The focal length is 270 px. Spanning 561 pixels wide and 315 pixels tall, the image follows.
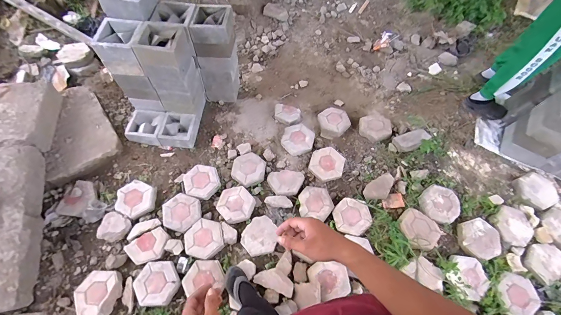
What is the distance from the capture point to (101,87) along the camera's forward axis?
1829 millimetres

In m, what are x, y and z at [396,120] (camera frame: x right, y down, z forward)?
(0.777, -0.247, 1.794)

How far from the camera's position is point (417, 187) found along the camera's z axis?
153.1 centimetres

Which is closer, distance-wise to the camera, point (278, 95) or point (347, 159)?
point (347, 159)

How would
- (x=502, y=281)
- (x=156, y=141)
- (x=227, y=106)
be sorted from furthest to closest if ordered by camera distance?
1. (x=227, y=106)
2. (x=156, y=141)
3. (x=502, y=281)

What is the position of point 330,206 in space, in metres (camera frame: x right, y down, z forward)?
(0.285, 0.278, 1.529)

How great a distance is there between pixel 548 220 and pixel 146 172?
92.95 inches

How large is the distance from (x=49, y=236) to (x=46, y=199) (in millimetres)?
228

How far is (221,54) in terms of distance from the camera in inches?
59.79

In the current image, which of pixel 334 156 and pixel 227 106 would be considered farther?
pixel 227 106

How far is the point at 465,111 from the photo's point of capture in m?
1.778

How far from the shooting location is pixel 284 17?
7.235 feet

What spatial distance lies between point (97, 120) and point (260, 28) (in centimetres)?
136.6

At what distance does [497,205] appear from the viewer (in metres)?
1.541

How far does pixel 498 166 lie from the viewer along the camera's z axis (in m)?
1.641

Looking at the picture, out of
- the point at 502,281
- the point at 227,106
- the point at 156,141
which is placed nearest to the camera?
the point at 502,281

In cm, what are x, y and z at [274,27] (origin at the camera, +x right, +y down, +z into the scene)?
(-5.1, -106.6, 219.9)

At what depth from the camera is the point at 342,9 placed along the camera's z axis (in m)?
2.239

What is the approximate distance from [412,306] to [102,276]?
1.481 meters

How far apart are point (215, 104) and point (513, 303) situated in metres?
2.023

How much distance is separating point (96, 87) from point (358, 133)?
5.843ft

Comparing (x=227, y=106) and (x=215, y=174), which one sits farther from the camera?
(x=227, y=106)

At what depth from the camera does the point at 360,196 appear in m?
1.557
